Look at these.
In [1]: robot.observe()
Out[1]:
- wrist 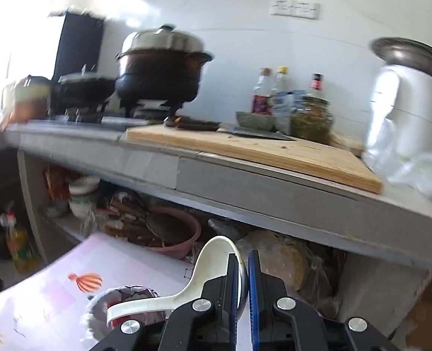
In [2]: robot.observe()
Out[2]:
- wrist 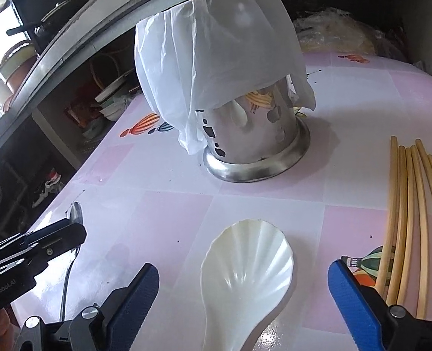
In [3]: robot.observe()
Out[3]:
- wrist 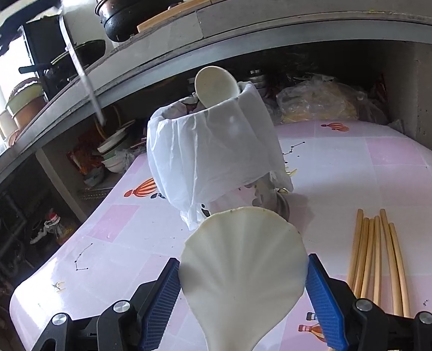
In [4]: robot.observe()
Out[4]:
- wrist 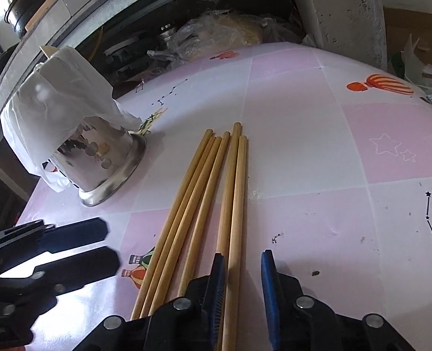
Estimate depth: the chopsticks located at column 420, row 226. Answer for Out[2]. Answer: Approx. 0.115 metres
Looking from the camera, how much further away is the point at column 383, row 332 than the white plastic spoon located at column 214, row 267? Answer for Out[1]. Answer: Approx. 0.179 metres
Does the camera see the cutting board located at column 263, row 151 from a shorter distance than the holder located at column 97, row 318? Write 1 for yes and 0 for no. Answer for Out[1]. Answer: 0
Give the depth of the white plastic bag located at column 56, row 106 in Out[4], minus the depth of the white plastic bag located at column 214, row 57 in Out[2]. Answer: 0.040 metres
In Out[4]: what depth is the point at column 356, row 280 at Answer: Approx. 0.096 metres
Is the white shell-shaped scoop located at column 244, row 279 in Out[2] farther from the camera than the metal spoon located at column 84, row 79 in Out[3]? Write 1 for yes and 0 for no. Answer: 0
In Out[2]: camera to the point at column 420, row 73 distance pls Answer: Approx. 0.255 metres
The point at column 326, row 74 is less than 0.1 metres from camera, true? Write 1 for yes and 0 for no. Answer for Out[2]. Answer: 0
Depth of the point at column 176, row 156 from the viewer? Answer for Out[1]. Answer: Approx. 0.371 metres
